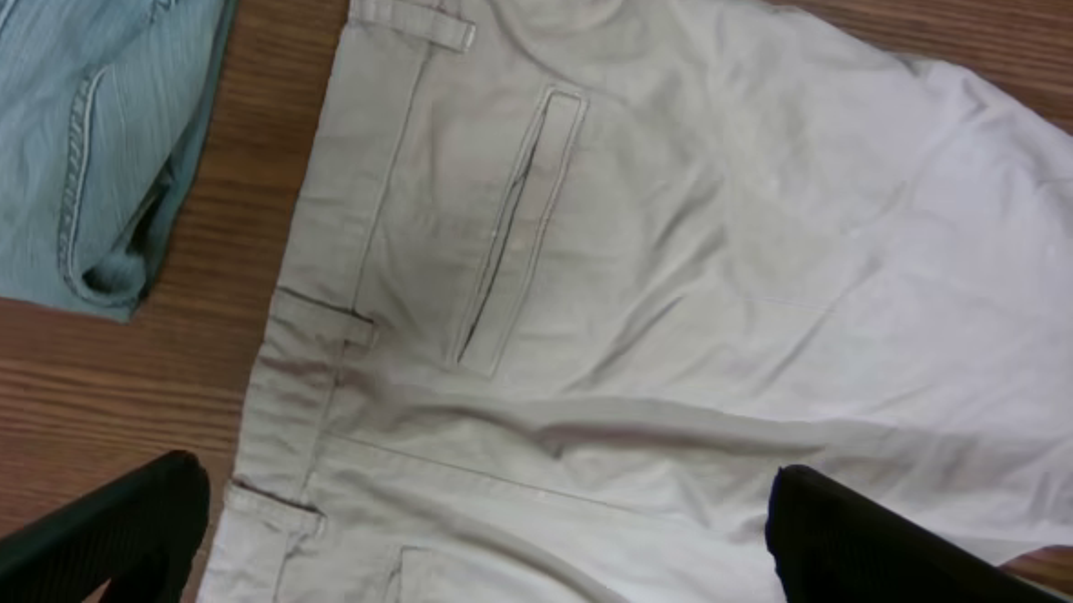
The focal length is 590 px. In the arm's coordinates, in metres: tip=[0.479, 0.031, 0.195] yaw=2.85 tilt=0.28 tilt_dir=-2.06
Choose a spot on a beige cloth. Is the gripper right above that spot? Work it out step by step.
Beige cloth: pixel (678, 263)
Going straight down, the gripper lands at: (467, 271)
Gap right in the picture ≈ 0.105 m
Gap up in the picture ≈ 0.004 m
Picture right, in the arm's axes = (cos(yaw), sin(yaw)) = (cos(2.85), sin(2.85)) = (-0.958, 0.287)
Picture up, in the arm's axes = (-sin(yaw), cos(yaw)) = (-0.287, -0.958)
Move = gap right × picture right + gap up × picture up = 0.105 × (-0.958, 0.287) + 0.004 × (-0.287, -0.958) = (-0.102, 0.026) m
Goal = tip + move = (0.479, 0.031) + (-0.102, 0.026) = (0.377, 0.057) m
Distance to move = √((-0.102)² + 0.026²) = 0.105 m
Lined up (within 0.02 m)? 0.105 ≥ 0.02, so no
